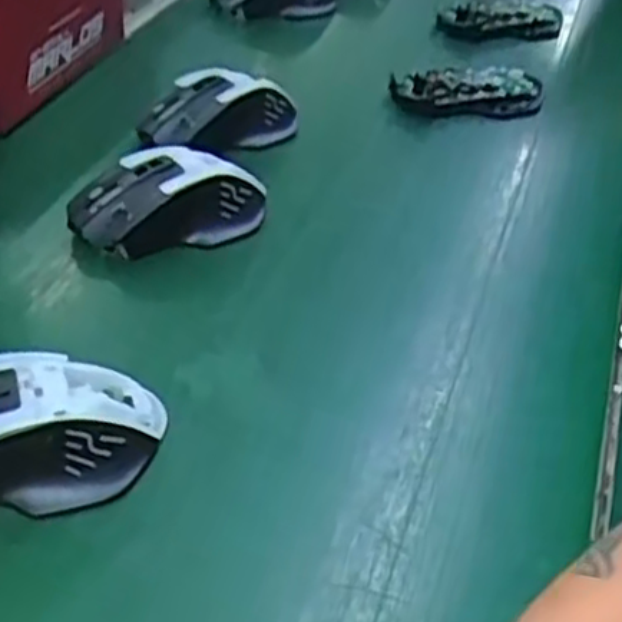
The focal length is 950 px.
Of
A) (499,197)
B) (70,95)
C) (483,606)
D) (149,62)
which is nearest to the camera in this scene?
(483,606)

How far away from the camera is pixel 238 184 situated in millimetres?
531

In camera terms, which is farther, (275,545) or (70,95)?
(70,95)

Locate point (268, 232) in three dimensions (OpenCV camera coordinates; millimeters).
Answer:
(-24, -44, 538)

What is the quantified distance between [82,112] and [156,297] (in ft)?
0.852

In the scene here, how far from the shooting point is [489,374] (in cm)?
46.0

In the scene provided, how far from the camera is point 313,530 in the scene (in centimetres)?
36.8

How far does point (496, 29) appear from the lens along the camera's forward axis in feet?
2.599

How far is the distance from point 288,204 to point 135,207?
0.101m

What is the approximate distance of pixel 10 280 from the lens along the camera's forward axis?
1.612 feet

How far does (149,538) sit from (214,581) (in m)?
0.031

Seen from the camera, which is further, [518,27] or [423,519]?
[518,27]

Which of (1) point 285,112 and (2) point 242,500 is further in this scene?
(1) point 285,112

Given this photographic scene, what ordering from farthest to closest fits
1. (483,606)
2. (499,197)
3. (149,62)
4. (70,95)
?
(149,62)
(70,95)
(499,197)
(483,606)

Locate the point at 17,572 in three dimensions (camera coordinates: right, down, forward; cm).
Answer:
(-10.4, 9.3, 33.5)

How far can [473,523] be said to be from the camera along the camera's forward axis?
0.381 metres

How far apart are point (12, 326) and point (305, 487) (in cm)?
17.7

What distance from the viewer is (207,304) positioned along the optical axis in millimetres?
479

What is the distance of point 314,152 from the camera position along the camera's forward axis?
62.4 centimetres

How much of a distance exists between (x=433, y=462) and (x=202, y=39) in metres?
0.498

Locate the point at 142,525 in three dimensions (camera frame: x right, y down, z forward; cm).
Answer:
(-6.4, 8.2, 36.0)

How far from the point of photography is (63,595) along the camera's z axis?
329 millimetres

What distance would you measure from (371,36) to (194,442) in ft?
1.667
